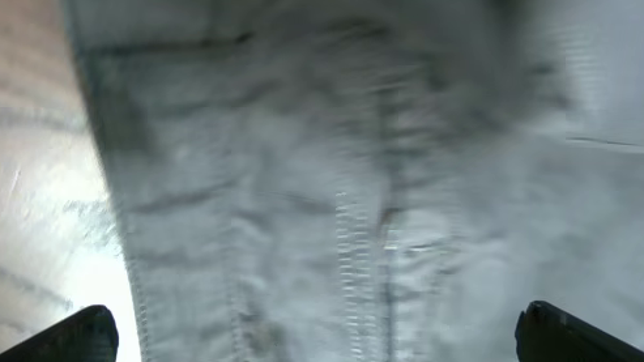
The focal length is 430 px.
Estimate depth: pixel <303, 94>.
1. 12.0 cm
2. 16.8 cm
2. 16.8 cm
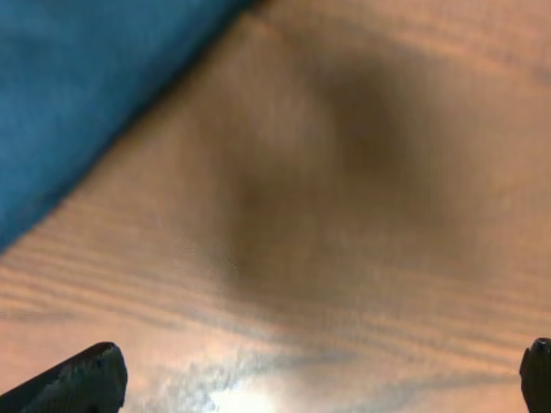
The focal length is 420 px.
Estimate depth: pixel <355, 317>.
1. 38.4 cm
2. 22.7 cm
2. 22.7 cm
